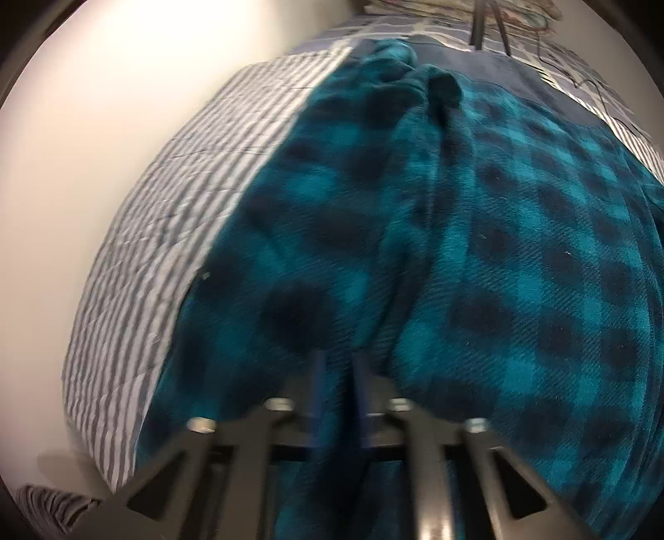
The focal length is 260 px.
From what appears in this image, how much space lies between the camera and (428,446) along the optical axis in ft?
0.199

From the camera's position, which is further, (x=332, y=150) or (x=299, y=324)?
(x=332, y=150)

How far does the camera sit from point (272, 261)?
145mm

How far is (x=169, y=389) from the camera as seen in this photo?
0.132 m

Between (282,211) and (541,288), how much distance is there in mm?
161

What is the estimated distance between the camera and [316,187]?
0.519ft

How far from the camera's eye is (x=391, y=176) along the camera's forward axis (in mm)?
148

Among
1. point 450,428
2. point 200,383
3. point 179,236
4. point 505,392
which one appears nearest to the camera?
point 450,428

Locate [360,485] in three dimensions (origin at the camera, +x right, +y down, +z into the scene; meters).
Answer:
(0.013, 0.093, 0.095)

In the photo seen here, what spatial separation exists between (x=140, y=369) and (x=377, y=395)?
0.635 feet

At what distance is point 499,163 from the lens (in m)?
0.145

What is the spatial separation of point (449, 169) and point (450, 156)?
14 millimetres

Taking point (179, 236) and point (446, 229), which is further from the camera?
point (179, 236)

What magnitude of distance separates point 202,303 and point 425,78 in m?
0.236

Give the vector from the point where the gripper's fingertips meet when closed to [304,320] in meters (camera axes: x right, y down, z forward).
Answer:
(-0.016, -0.020, 0.001)

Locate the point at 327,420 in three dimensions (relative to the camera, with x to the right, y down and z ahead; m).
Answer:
(-0.003, 0.062, 0.108)

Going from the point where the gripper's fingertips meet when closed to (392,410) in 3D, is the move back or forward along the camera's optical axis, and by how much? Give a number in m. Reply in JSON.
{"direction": "back", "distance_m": 0.051}

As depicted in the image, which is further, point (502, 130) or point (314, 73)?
point (314, 73)

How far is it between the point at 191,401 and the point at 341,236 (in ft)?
0.432

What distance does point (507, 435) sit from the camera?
88mm

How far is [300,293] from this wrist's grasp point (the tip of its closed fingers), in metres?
0.039

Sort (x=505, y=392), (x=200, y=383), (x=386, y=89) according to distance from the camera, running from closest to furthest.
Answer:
(x=505, y=392) → (x=200, y=383) → (x=386, y=89)

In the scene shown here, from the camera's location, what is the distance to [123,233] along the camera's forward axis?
24.0 cm

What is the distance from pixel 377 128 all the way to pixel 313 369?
17.1 cm

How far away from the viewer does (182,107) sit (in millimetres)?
310

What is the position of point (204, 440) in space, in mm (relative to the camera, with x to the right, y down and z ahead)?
(-39, 46, 60)

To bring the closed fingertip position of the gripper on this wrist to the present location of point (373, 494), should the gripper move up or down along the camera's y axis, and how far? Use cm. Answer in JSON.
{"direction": "down", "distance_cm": 6.1}
